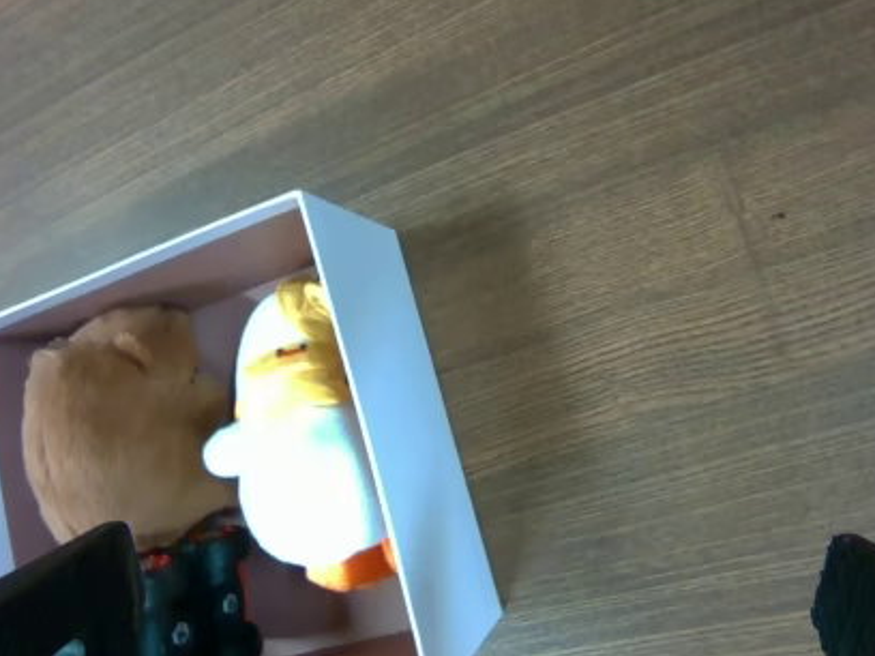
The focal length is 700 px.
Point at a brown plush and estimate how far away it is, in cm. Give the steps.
Position in the image: (123, 401)
Edge pixels: (115, 312), (136, 540)
Span in the image = √((136 − 115)² + (540 − 312)²) = 229 px
True span ≈ 10.0 cm
Depth = focal length × true span / span in the image = 700 × 10.0 / 229 = 30.6 cm
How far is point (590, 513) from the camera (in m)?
0.31
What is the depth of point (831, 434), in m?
0.29
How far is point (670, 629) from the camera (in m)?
0.30
